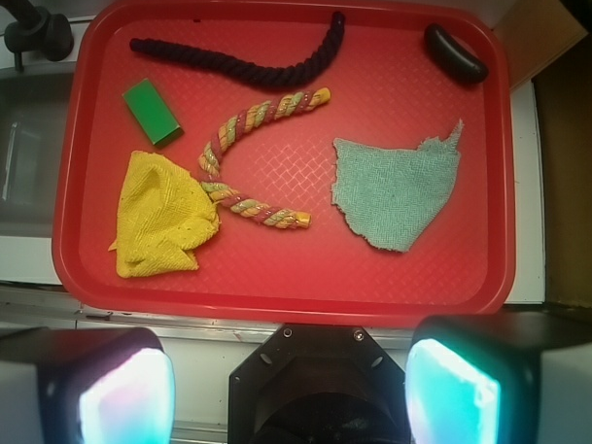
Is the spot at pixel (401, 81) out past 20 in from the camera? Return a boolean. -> False
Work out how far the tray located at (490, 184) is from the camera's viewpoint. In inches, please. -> The tray located at (490, 184) sits about 11.6 in away.
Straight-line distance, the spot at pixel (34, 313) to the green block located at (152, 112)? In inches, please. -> I get 8.9 in.
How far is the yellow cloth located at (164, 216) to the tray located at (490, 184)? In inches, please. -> I get 11.6 in.
